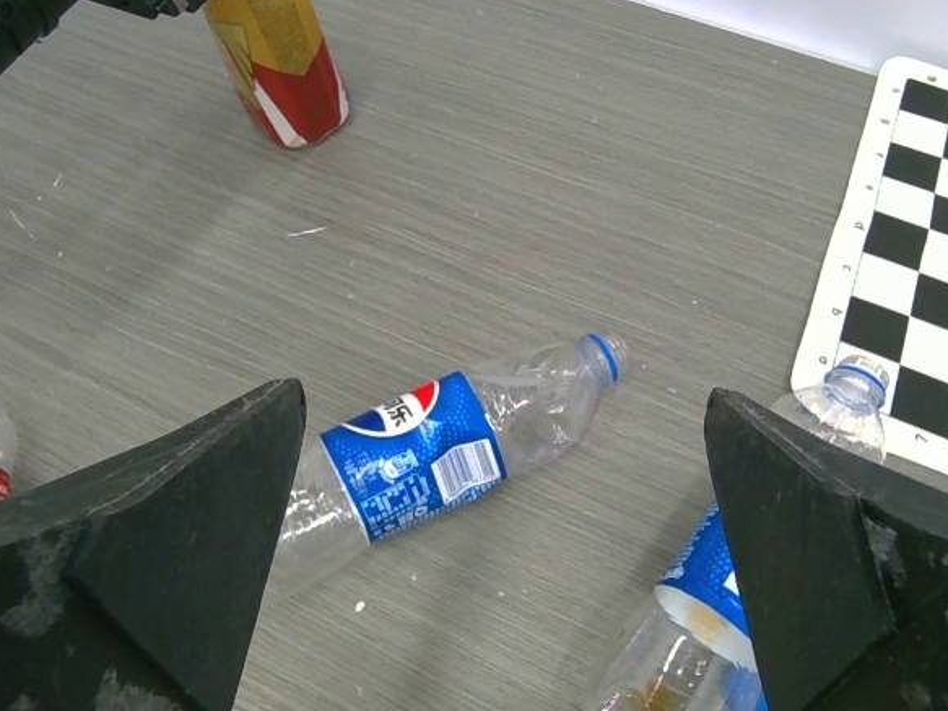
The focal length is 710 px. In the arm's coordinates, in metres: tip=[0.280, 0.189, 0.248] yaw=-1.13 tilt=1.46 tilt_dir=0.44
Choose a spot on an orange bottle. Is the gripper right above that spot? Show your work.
Orange bottle: pixel (262, 18)
Spot straight below the gripper: (509, 617)
Error right in the picture: about -0.146 m
Error up in the picture: about 0.307 m
Picture right, in the arm's axes = (cos(yaw), sin(yaw)) = (cos(-1.13), sin(-1.13)) = (0.427, -0.904)
Picture up, in the arm's axes = (-sin(yaw), cos(yaw)) = (0.904, 0.427)
Move = error right * picture right + error up * picture up = -0.146 * (0.427, -0.904) + 0.307 * (0.904, 0.427) = (0.215, 0.263) m
New position = tip + move = (0.280, 0.189) + (0.215, 0.263) = (0.495, 0.452) m
Length of the move = sqrt(0.215^2 + 0.263^2) = 0.340 m
Lined up (within 0.02 m)? 0.340 >= 0.02, so no
